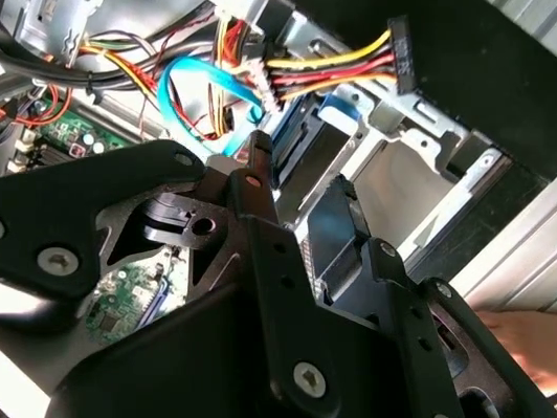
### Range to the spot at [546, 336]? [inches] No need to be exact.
15 inches

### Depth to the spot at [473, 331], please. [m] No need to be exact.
0.11 meters

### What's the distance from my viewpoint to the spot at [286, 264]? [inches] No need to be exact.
3 inches

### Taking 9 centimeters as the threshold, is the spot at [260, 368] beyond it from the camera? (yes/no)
no

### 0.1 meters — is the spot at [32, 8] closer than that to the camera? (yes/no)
no

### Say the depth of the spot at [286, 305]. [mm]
76 millimeters

